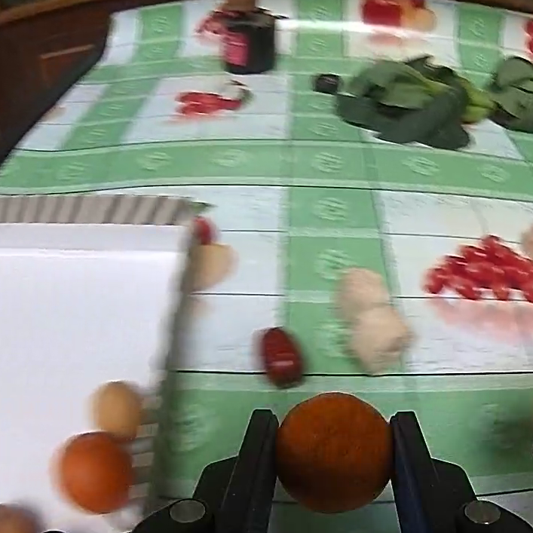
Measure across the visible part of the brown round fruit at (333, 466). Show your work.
Physical span ≈ 3.1 cm
Endpoints: (333, 393), (333, 513)
Apparent span = 513 - 393 = 120 px
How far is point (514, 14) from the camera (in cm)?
45.6
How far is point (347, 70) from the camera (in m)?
0.443
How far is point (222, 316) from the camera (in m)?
0.226
